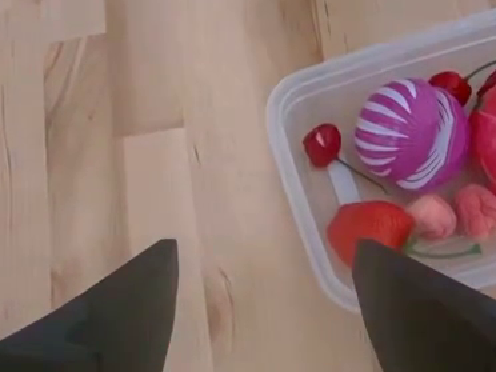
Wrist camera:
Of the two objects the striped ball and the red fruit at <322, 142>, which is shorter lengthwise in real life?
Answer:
the red fruit
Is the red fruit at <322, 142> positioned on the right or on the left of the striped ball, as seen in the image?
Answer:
left
